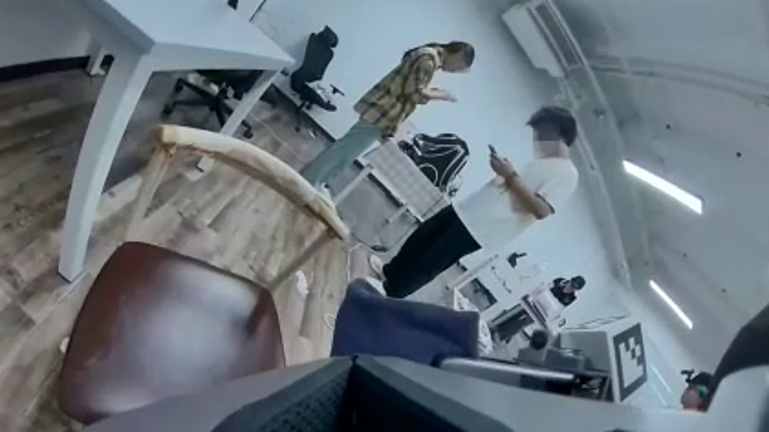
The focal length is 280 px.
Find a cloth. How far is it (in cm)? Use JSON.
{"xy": [442, 237], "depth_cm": 166.4}
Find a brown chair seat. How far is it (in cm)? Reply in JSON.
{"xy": [165, 324], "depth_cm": 39.9}
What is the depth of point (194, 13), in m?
0.524
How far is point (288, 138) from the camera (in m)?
2.673
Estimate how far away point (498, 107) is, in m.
3.227
